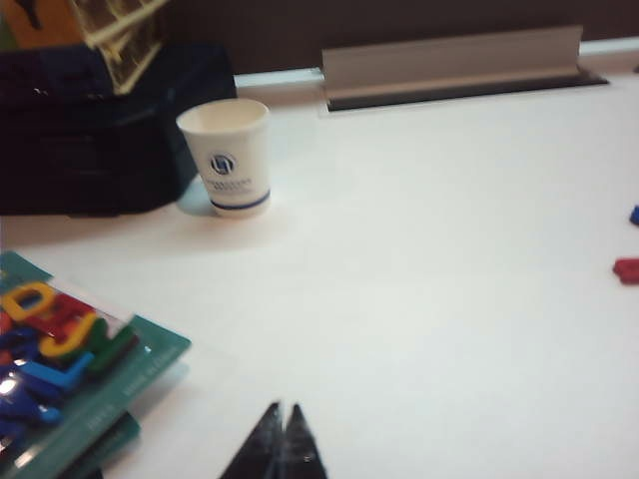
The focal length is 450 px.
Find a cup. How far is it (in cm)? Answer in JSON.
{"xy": [245, 189], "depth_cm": 38.3}
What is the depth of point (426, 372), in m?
0.257
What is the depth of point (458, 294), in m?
0.305
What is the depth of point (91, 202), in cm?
41.6
